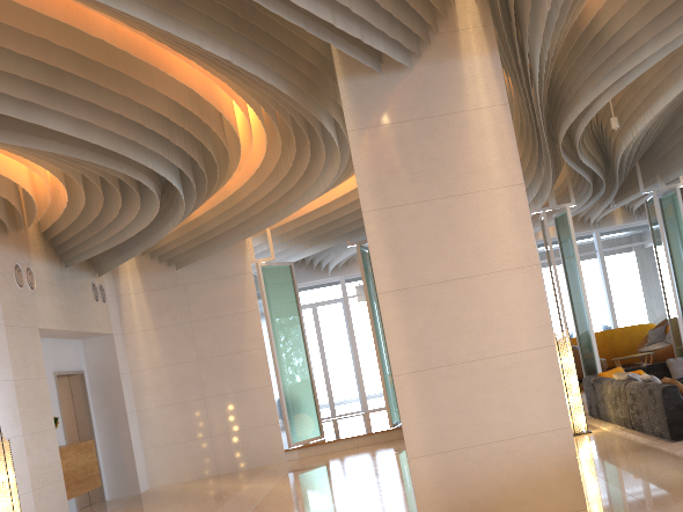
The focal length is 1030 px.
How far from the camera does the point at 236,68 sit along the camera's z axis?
782 centimetres

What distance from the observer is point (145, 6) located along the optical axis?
19.8ft

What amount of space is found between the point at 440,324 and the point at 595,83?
11.0 feet

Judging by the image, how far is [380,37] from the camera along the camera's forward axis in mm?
7277

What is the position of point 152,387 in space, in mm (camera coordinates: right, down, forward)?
(-3130, 2204, 17636)

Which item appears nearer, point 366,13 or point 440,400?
point 366,13

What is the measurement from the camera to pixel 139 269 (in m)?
17.8

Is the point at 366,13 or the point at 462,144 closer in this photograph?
the point at 366,13

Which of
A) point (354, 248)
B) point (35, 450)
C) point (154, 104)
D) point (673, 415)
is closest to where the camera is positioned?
point (154, 104)

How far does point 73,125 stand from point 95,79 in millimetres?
581

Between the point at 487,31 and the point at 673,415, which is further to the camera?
the point at 673,415

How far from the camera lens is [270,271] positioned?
18036 mm

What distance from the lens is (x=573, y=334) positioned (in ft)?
80.8

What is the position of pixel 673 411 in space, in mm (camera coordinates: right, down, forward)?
(3321, 1563, 9962)

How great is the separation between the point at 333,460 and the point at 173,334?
12.3ft

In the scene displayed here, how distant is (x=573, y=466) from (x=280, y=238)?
11.6 metres

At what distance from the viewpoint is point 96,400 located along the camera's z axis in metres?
17.1

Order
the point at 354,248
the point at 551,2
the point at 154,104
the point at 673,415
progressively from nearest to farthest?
the point at 551,2 < the point at 154,104 < the point at 673,415 < the point at 354,248

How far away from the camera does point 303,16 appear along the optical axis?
6570mm

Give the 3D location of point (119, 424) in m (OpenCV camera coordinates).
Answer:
(-3.53, 2.72, 17.00)

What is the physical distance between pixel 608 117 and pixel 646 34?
4324mm

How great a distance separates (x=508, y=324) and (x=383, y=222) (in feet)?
3.98

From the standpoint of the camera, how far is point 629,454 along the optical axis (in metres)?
9.87
